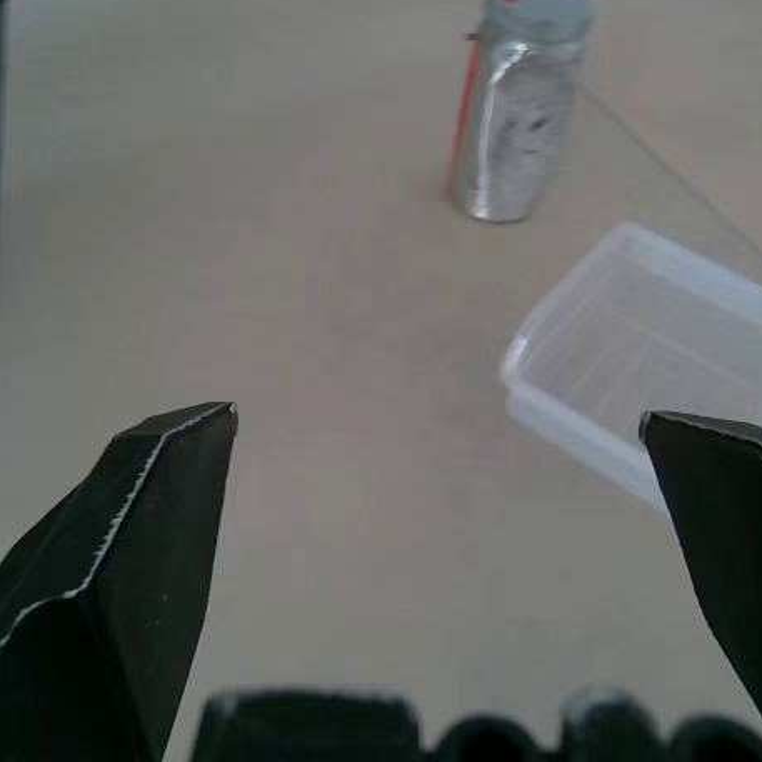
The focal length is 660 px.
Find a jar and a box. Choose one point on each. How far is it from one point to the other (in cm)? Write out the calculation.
Jar: pixel (514, 112), depth: about 32.0 cm
Box: pixel (674, 362), depth: about 30.5 cm
Gap in the image plane: about 14.1 cm
Depth gap = 32.0 - 30.5 = 1.5 cm
Straight-line distance = sqrt(gap in the image plane^2 + depth gap^2) = sqrt(14.1^2 + 1.5^2) = 14.2 cm
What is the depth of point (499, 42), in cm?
30.2
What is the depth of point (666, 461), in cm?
9.6
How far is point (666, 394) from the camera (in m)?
0.29
